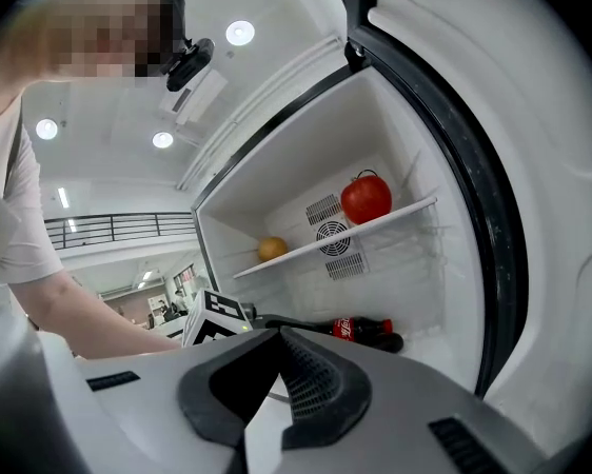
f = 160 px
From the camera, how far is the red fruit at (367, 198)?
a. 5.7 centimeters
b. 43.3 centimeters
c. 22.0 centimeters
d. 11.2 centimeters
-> c. 22.0 centimeters
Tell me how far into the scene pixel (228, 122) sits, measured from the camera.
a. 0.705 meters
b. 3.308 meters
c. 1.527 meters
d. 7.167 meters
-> b. 3.308 meters
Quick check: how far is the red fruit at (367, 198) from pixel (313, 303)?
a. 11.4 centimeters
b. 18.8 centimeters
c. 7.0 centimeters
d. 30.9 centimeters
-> d. 30.9 centimeters
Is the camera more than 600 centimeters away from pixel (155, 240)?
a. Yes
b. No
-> b. No
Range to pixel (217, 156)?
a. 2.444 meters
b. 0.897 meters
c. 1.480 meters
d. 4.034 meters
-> d. 4.034 meters
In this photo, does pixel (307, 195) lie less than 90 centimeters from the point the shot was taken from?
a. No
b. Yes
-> b. Yes
